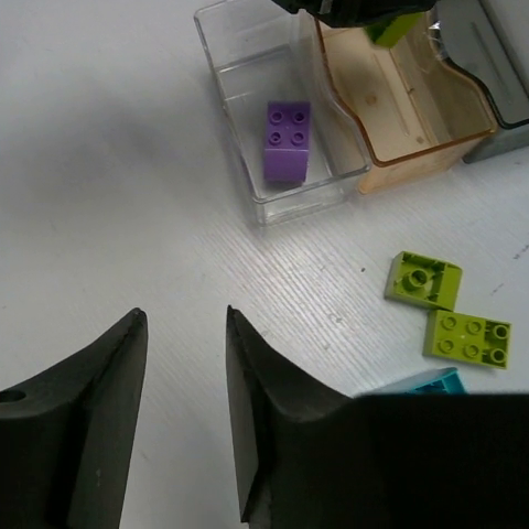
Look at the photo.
Prompt: Which piece, left or right, would the lime green curved plastic brick seen at x=457, y=336 land in if the picture were sliced top to bottom at a point between the lime green curved plastic brick seen at x=457, y=336 and the purple brick seen at x=285, y=162?
Response: right

Prompt: If you cut out the purple brick seen at x=285, y=162 and the lime green curved plastic brick seen at x=457, y=336 and pasted them in a row reversing their left-to-right order, which would be leftmost, the lime green curved plastic brick seen at x=457, y=336 or the purple brick seen at x=285, y=162?
Response: the lime green curved plastic brick

